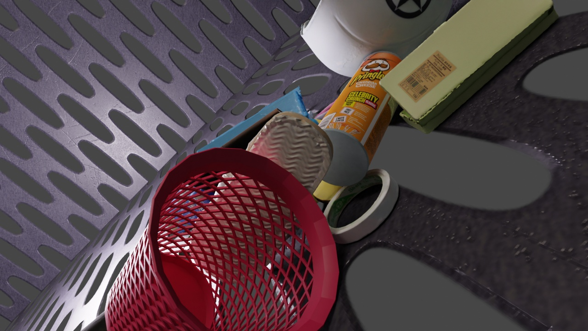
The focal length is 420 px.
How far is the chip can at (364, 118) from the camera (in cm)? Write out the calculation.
Edges: (388, 52), (326, 182)
Physical size parallel to the image plane ≈ 18.3 cm
Size in pixels = sqrt((388 - 326)^2 + (182 - 52)^2) = 144 px
Depth = focal length * physical size / size in pixels = 420 * 18.3 / 144 = 53.4 cm
